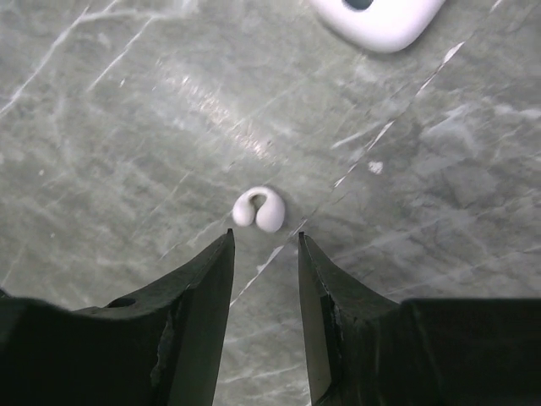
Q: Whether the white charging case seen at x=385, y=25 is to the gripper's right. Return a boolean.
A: True
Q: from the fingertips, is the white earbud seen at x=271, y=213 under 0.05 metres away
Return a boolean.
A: True
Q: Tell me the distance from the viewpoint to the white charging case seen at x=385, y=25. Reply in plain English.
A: About 0.12 metres.
